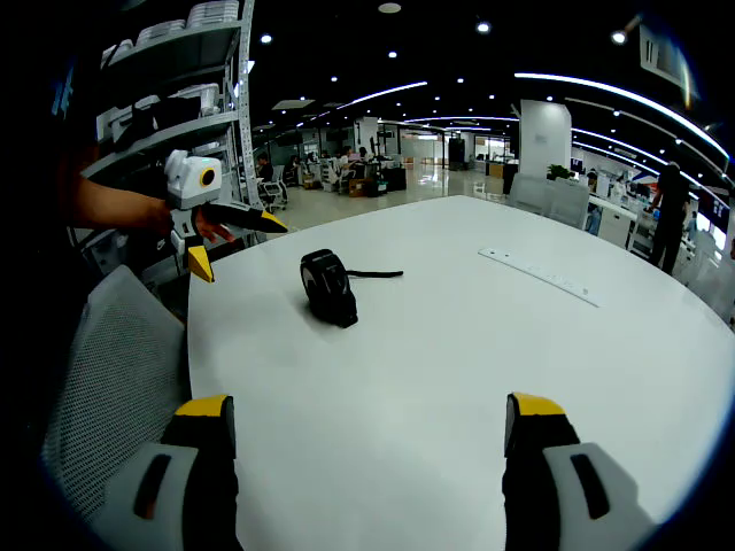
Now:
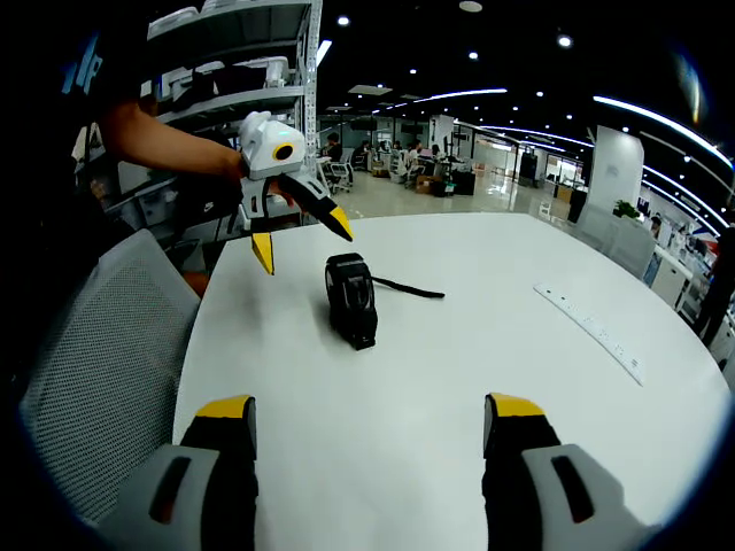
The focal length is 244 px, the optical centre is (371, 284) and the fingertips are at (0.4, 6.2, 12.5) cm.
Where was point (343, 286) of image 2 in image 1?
[323, 276]
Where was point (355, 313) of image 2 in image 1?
[337, 296]
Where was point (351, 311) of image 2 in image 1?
[333, 295]
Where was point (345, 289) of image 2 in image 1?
[324, 278]
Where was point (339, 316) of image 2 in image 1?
[321, 303]
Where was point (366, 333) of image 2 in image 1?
[349, 311]
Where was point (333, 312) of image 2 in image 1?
[313, 303]
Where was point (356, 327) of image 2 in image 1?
[340, 308]
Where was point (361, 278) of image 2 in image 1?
[336, 266]
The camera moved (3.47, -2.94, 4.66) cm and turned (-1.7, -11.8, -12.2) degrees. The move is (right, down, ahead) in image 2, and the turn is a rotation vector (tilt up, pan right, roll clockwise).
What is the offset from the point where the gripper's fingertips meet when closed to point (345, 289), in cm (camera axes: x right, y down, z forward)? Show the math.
In image 1: (324, 278)
Lens distortion: small
Corrected for the turn = (324, 278) rotated by (1.7, 11.8, 12.2) degrees = (377, 267)
Shift in x = 377 - 345 = 32 px
Pixels from centre = 377 - 371 = 6 px
Depth = (focal length * move right - pixels from centre * move ahead) / shift = (244 * 3.47 - 6 * 4.66) / 32 = (846.68 - 27.96) / 32 = 818.72 / 32 = 25.6 cm
Right of the camera = (x - centre x) * depth / focal length = (345 - 371) * 25.6 / 244 = -2.7 cm
Down from the camera = (y - centre y) * depth / focal length = (289 - 284) * 25.6 / 244 = 0.5 cm
Offset = (right, down, depth) - fingertips = (-2.7, 0.5, 25.6) - (0.4, 6.2, 12.5) = (-3.1, -5.7, 13.1) cm
Would closing now pinch that exact spot? no
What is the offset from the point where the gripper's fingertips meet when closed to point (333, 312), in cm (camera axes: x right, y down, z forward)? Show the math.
In image 1: (313, 303)
Lens distortion: small
Corrected for the turn = (313, 303) rotated by (1.7, 11.8, 12.2) degrees = (362, 288)
Shift in x = 362 - 333 = 29 px
Pixels from centre = 362 - 371 = -9 px
Depth = (focal length * move right - pixels from centre * move ahead) / shift = (244 * 3.47 - (-9) * 4.66) / 29 = (846.68 - (-41.94)) / 29 = 888.62 / 29 = 30.6 cm
Right of the camera ≈ -4.9 cm
Down from the camera ≈ 3.7 cm
Offset = (right, down, depth) - fingertips = (-4.9, 3.7, 30.6) - (0.4, 6.2, 12.5) = (-5.3, -2.5, 18.1) cm
Would closing now pinch that exact spot? no
